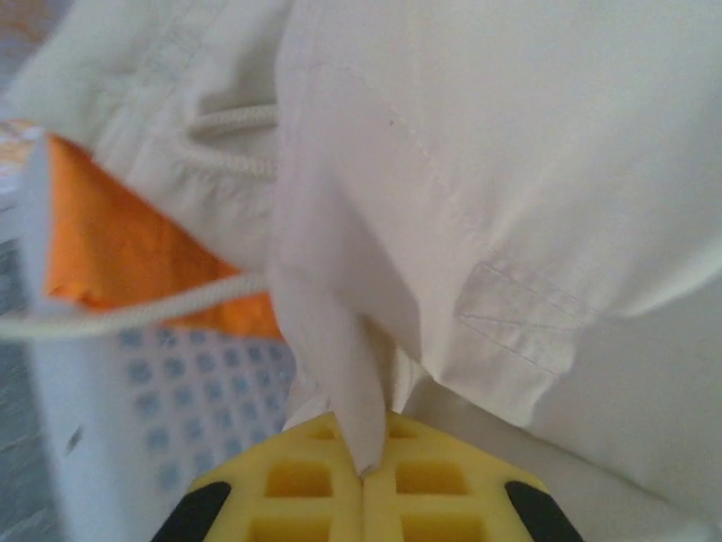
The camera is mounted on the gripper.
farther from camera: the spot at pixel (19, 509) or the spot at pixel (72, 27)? Of the spot at pixel (19, 509) and the spot at pixel (72, 27), the more distant from the viewpoint is the spot at pixel (19, 509).
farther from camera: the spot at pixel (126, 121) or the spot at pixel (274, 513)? Of the spot at pixel (126, 121) and the spot at pixel (274, 513), the more distant from the viewpoint is the spot at pixel (126, 121).
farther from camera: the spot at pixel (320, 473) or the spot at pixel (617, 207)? Of the spot at pixel (320, 473) and the spot at pixel (617, 207), the more distant from the viewpoint is the spot at pixel (617, 207).
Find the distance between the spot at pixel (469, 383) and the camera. The range from the camera to the spot at pixel (469, 383) is 4.2 in.
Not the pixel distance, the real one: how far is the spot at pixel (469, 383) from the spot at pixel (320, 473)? Measured in 3D, the distance from the spot at pixel (469, 383) to the spot at pixel (320, 473) is 2.0 in.
